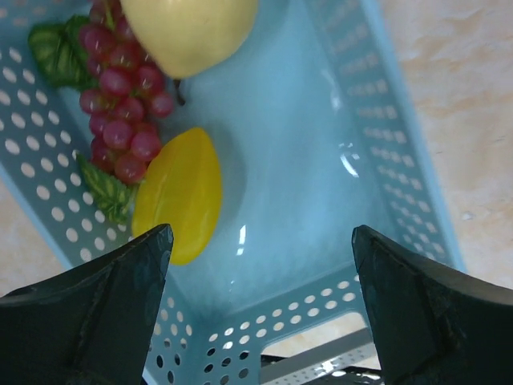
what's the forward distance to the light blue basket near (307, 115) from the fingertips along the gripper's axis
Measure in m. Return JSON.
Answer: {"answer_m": 0.115}
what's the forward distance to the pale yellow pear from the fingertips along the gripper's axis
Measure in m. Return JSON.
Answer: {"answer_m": 0.092}
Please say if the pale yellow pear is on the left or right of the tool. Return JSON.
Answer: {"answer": "left"}
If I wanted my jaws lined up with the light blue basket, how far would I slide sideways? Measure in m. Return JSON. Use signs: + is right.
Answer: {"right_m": 0.033}
